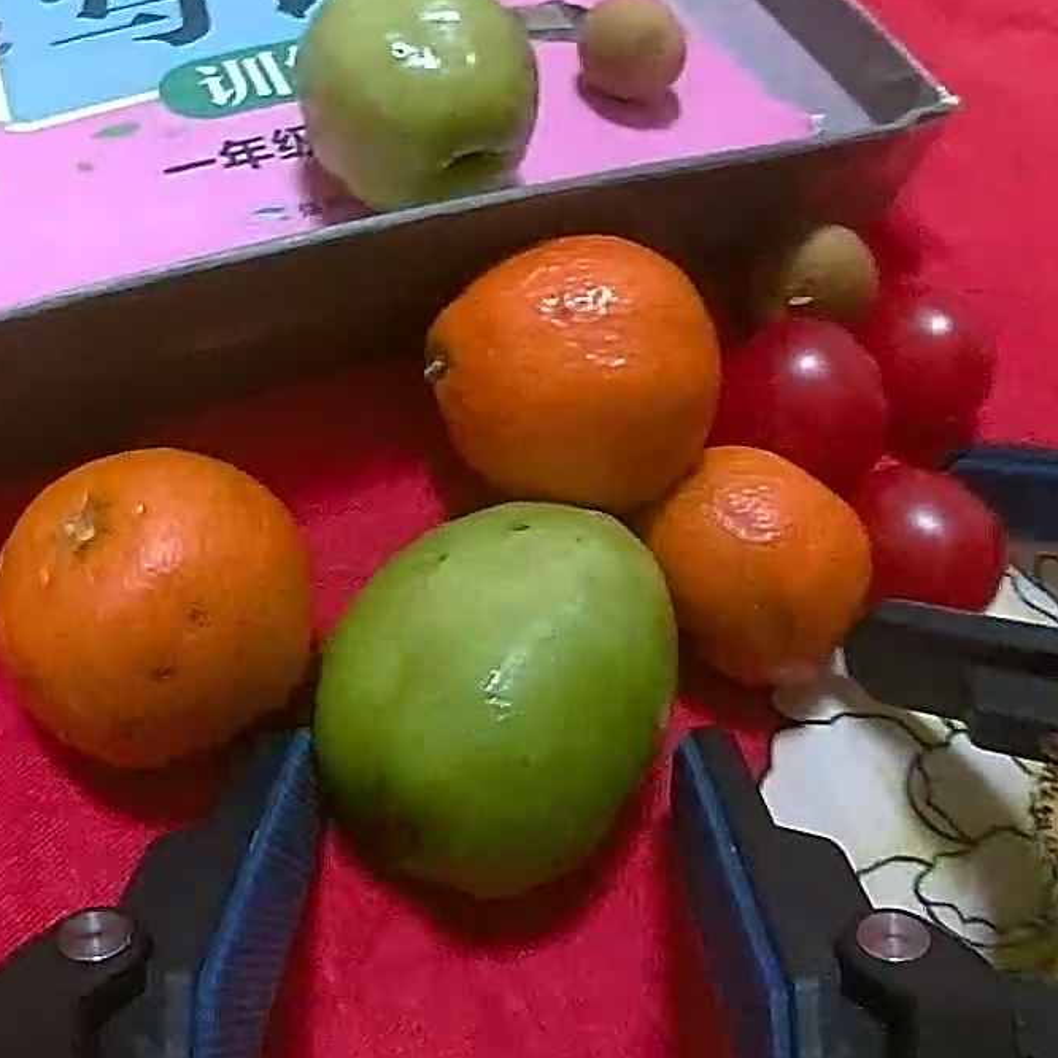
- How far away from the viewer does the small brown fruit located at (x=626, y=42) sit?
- 0.186 meters
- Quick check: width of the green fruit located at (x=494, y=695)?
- 0.041 meters
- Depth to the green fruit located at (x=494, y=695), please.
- 0.106 meters
